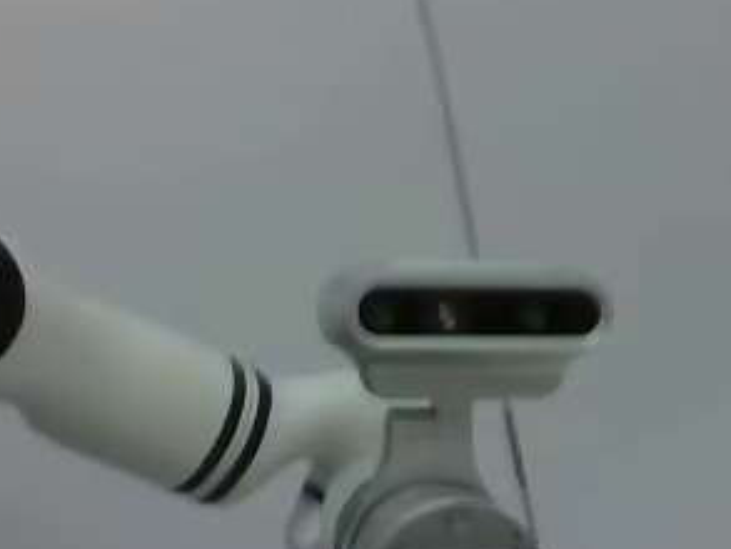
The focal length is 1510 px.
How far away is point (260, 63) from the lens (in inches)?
33.50

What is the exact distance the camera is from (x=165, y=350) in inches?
21.67

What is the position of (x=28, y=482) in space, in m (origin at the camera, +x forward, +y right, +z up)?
(0.857, -0.187, -0.117)

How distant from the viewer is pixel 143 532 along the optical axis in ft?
2.825

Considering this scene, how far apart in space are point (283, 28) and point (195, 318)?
169mm

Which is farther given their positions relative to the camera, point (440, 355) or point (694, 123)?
point (694, 123)

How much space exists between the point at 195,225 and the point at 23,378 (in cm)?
33.9

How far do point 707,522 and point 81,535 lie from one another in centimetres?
36.0

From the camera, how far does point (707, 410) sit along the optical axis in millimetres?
875

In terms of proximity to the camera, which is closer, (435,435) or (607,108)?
(435,435)

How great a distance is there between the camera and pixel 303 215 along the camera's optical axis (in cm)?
85.4

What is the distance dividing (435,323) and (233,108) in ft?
1.190

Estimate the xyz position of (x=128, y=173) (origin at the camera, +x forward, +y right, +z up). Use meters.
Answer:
(0.847, -0.131, 0.056)

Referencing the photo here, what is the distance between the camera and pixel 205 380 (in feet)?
1.816

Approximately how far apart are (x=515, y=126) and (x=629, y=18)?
0.299 feet

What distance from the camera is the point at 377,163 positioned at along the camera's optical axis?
2.809ft

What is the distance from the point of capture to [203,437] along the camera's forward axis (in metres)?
0.552

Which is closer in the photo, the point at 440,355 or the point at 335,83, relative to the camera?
the point at 440,355

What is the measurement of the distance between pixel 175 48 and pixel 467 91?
0.539 ft

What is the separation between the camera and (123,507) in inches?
33.86

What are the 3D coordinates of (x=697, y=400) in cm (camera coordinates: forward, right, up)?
(87.4, 19.4, -7.4)
